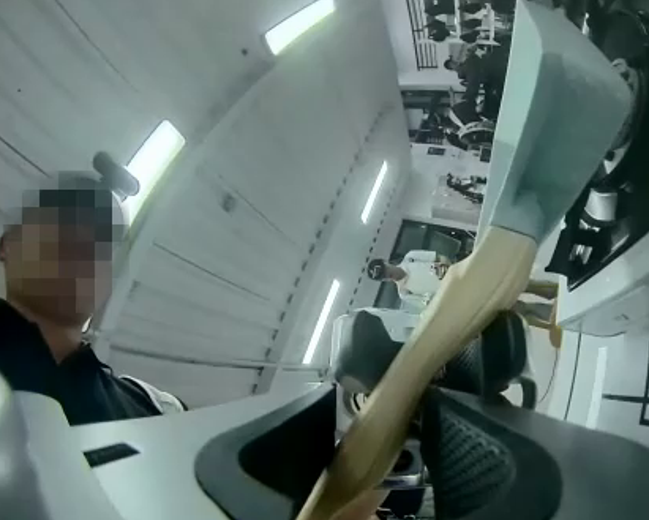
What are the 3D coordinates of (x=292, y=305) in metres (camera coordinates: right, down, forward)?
(-0.448, 0.630, 3.336)

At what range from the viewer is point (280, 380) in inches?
126.86

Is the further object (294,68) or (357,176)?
(357,176)

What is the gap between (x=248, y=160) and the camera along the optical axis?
2.309m

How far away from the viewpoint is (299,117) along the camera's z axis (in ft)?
8.657

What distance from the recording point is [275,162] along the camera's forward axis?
2589 mm

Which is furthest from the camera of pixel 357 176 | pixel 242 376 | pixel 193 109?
pixel 357 176

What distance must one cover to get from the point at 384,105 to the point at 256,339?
4.414 meters

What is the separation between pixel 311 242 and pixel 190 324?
191.9 cm

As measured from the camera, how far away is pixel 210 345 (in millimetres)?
2363

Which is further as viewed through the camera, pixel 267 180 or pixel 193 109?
pixel 267 180

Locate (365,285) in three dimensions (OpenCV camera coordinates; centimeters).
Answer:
(84.3, 52.7, 490.9)

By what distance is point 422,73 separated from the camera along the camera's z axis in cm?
339.8

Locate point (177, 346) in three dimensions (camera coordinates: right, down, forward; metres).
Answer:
(-1.375, 0.763, 2.047)

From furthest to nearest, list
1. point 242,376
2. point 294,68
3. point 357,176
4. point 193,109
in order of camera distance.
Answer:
point 357,176, point 242,376, point 294,68, point 193,109

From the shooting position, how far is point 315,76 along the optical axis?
101.25 inches

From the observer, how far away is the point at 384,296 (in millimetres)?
5072

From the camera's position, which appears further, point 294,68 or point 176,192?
point 294,68

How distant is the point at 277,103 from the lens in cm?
233.7

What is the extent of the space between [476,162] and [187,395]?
5.928 meters

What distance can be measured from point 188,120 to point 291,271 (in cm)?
207.2

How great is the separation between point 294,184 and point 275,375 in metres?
2.500

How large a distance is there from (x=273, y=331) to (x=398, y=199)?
3.480 meters
